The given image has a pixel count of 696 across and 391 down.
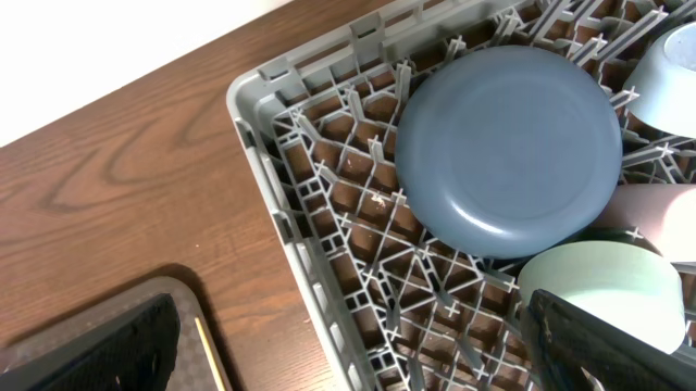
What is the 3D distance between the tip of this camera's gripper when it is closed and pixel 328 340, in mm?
218

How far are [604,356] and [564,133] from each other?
10.64 inches

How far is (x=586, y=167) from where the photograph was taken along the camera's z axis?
0.285 m

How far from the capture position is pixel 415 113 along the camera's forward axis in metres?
0.312

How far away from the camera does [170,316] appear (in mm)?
94

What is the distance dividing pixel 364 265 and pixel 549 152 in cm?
20.6

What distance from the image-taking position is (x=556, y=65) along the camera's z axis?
0.946 ft

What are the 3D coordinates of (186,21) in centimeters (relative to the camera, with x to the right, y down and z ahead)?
(-18.5, -20.2, 40.8)

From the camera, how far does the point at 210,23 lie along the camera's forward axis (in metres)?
0.426

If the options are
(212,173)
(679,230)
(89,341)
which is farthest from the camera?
(212,173)

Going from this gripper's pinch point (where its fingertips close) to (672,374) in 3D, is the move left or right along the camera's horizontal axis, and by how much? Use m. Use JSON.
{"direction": "right", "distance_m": 0.051}

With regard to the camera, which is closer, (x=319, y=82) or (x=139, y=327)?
(x=139, y=327)

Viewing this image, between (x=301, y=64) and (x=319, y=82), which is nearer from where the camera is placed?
(x=301, y=64)

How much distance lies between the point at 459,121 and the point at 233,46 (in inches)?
12.41

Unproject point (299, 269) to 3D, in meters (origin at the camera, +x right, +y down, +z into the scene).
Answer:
(-0.039, 0.066, 0.305)

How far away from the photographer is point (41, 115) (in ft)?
1.505

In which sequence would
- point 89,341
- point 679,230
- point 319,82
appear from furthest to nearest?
point 319,82
point 679,230
point 89,341

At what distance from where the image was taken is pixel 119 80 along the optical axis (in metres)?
0.456

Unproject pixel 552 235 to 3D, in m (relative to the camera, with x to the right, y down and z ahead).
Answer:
(0.173, 0.034, 0.291)

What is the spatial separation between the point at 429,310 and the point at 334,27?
1.153ft

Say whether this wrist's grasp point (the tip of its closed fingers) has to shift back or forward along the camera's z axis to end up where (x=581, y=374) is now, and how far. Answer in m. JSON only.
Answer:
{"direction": "back", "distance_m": 0.026}

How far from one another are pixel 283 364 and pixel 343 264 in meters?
0.134

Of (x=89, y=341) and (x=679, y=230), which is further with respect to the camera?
(x=679, y=230)

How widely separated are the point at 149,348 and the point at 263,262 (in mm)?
337

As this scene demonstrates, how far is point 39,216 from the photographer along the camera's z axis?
460mm

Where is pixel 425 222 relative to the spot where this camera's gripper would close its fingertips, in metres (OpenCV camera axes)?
(0.074, -0.009, 0.229)

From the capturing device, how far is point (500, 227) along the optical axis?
0.292m
